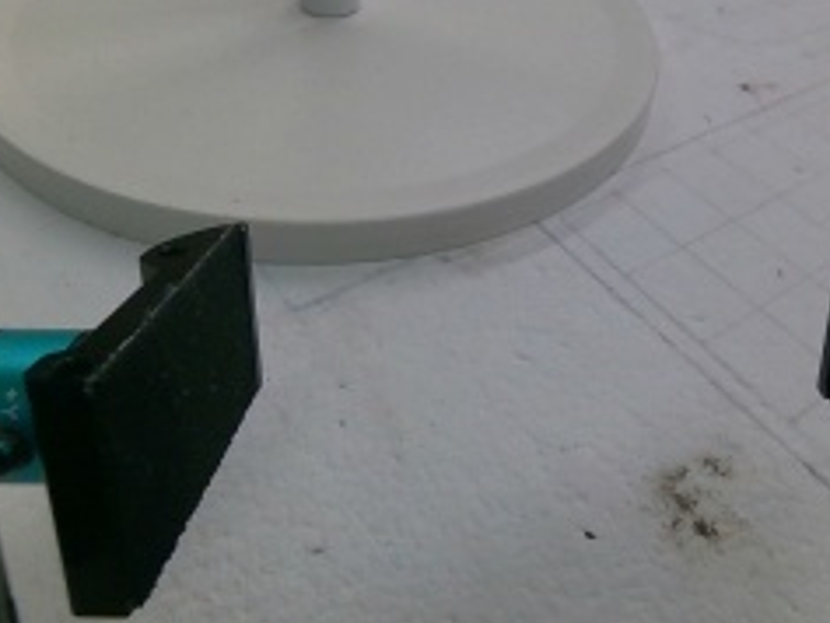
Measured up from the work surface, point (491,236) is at 0 cm.
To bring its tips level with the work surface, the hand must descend 4 cm.
